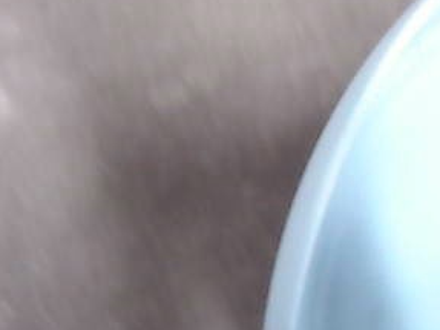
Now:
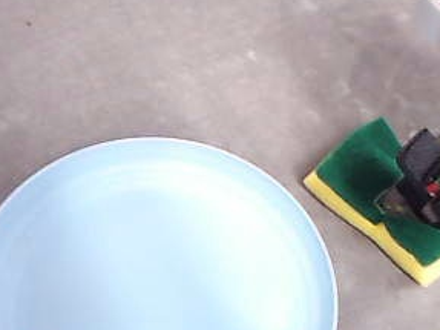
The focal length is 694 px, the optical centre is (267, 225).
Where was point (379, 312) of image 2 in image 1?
out of view
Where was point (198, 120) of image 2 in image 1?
out of view
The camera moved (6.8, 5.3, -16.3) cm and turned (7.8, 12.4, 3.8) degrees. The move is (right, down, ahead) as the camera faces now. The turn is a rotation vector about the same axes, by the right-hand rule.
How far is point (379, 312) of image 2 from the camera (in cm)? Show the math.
Match in image 1: out of view, so can't triangulate
Depth: about 43.2 cm
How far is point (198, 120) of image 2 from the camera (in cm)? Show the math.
Match in image 1: out of view, so can't triangulate
Depth: about 48.1 cm
